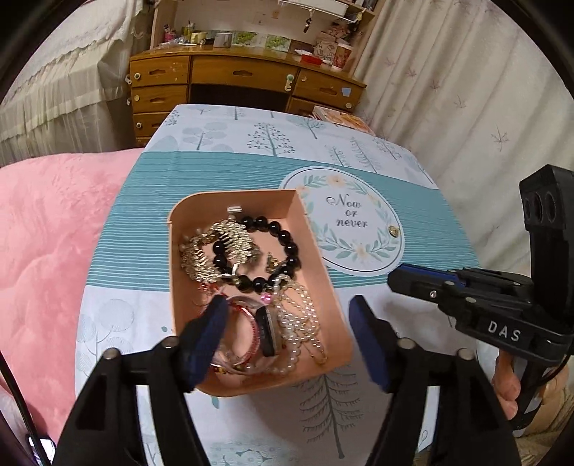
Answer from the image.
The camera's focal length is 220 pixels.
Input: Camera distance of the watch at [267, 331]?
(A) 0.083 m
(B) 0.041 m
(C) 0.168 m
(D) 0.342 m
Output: C
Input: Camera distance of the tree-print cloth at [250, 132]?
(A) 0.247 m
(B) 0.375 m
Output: B
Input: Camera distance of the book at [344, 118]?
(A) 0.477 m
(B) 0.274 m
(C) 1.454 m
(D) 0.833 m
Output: D
